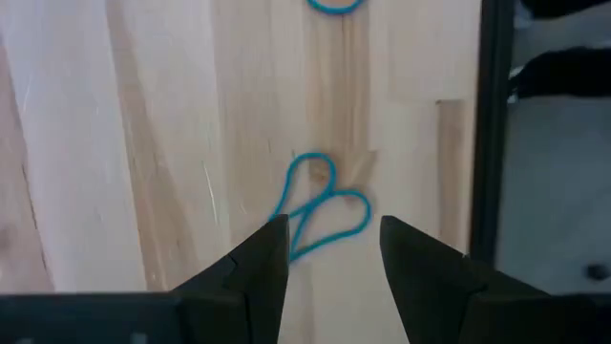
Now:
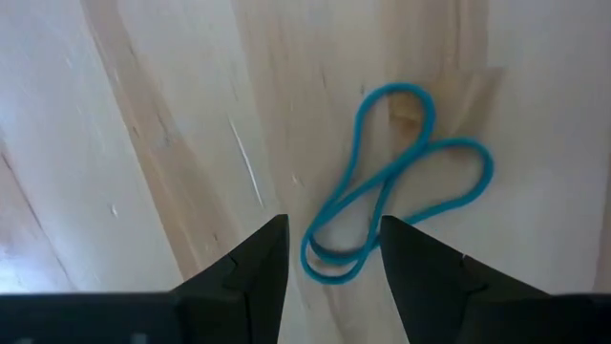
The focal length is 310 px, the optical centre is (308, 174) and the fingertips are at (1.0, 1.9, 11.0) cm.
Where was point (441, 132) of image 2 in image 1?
[340, 185]
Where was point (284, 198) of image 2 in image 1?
[234, 222]
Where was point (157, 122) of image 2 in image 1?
[151, 157]
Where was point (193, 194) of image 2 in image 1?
[168, 213]
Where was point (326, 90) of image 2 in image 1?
[271, 150]
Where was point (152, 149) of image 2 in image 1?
[143, 176]
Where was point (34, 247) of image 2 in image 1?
[25, 240]
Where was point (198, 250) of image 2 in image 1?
[162, 257]
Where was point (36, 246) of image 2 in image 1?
[29, 241]
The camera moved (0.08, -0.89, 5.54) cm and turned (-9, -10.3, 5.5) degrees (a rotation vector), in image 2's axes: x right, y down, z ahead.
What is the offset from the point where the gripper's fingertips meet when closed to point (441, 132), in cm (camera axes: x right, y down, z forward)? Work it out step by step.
Same point in image 1: (340, 185)
Lens distortion: small
Without the rotation = (340, 185) rotated by (9, 10.3, -5.5) degrees = (397, 130)
Shift in x = 397 - 441 = -44 px
Pixels from centre = 397 - 308 = 89 px
Depth = (focal length × move right - pixels from centre × move ahead) / shift = (310 × 0.08 - 89 × 5.54) / (-44) = (24.8 - 493.06) / (-44) = -468.26 / (-44) = 10.6 cm
Right of the camera = (x - centre x) × depth / focal length = (441 - 308) × 10.6 / 310 = 4.5 cm
Down from the camera = (y - centre y) × depth / focal length = (132 - 174) × 10.6 / 310 = -1.4 cm
Offset = (right, down, depth) - fingertips = (4.5, -1.4, 10.6) - (1.0, 1.9, 11.0) = (3.5, -3.3, -0.4) cm
Between the fingers? no
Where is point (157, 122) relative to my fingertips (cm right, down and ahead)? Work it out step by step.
Same point in image 1: (151, 157)
Lens distortion: small
Without the rotation = (151, 157) rotated by (9, 10.3, -5.5) degrees = (211, 122)
Shift in x = 211 - 157 = 54 px
Pixels from centre = 211 - 308 = -97 px
Depth = (focal length × move right - pixels from centre × move ahead) / shift = (310 × 0.08 - (-97) × 5.54) / 54 = (24.8 - (-537.38)) / 54 = 562.18 / 54 = 10.4 cm
Right of the camera = (x - centre x) × depth / focal length = (157 - 308) × 10.4 / 310 = -5.1 cm
Down from the camera = (y - centre y) × depth / focal length = (122 - 174) × 10.4 / 310 = -1.7 cm
Offset = (right, down, depth) - fingertips = (-5.1, -1.7, 10.4) - (1.0, 1.9, 11.0) = (-6.1, -3.6, -0.6) cm
Between the fingers? no
